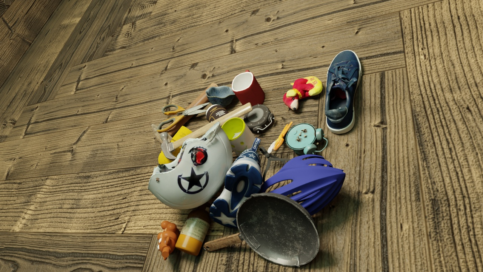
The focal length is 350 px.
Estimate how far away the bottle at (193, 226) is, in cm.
97.2
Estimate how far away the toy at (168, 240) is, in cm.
96.9
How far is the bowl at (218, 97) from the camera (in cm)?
122.8
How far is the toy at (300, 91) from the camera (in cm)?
108.6
